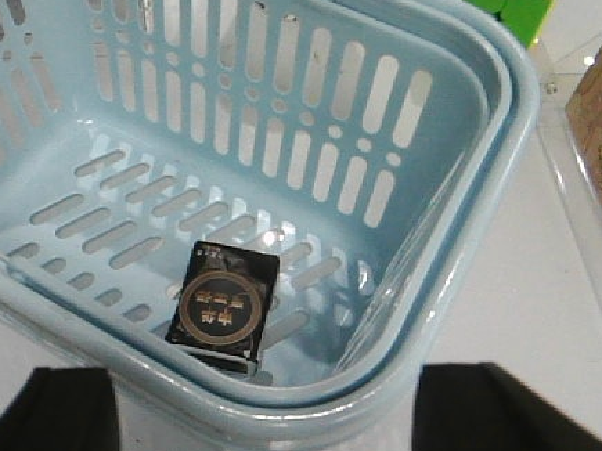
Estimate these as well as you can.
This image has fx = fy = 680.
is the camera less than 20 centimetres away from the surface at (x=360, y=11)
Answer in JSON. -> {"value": false}
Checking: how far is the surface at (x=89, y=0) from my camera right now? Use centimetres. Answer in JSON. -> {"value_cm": 41.8}
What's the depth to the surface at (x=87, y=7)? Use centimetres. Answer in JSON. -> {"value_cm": 42.3}
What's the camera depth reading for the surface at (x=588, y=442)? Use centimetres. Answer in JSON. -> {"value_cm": 8.9}
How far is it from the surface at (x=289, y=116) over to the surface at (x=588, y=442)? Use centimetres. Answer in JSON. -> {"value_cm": 33.8}
